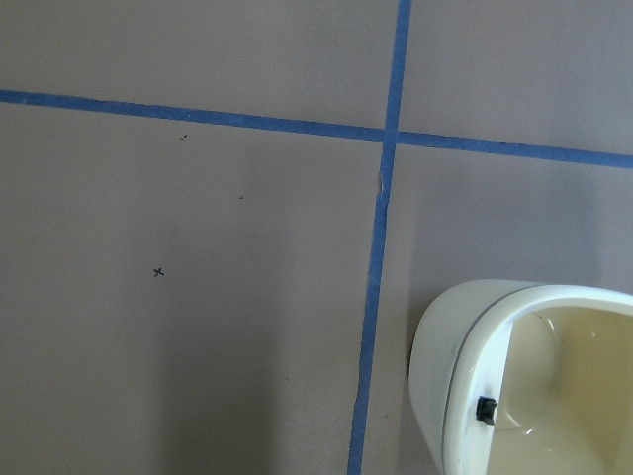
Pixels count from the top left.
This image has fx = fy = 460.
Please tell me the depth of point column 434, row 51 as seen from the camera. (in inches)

The camera is 14.2 inches from point column 434, row 51.

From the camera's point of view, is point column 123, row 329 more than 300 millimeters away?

Yes.

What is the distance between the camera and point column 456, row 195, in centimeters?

The camera is 35.7 centimeters from point column 456, row 195.

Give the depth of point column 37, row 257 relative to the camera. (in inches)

Close to 14.0 inches.

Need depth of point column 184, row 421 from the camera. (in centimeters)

Approximately 35.3 centimeters.

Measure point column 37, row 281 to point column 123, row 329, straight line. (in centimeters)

The distance is about 7.7 centimeters.

